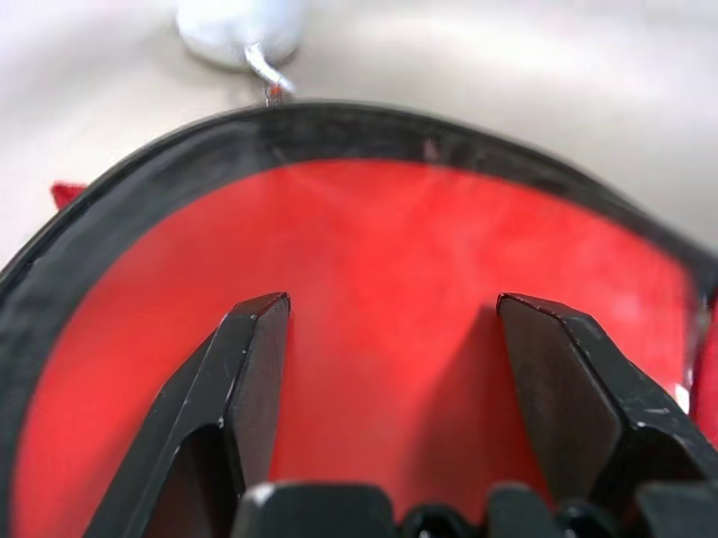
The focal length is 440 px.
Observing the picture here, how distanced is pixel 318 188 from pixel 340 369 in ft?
0.183

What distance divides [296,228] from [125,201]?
0.045m

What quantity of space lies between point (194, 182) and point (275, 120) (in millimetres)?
30

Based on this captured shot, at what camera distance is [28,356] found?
3.68 inches

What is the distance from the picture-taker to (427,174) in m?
0.135

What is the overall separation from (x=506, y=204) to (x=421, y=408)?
6.8cm

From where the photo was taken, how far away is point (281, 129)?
5.25 inches

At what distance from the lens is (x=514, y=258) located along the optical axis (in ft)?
0.399

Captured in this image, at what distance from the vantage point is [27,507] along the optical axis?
8.0 cm

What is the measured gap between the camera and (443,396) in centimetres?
9.9

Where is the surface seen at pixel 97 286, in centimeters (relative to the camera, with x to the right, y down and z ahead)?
(-6.4, 0.4, 10.7)

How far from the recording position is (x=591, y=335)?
0.073 metres

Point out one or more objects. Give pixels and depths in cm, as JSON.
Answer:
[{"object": "case", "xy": [371, 280], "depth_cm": 11.5}]

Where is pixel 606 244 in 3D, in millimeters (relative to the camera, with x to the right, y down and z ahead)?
(70, -8, 124)

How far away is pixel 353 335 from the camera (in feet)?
0.348
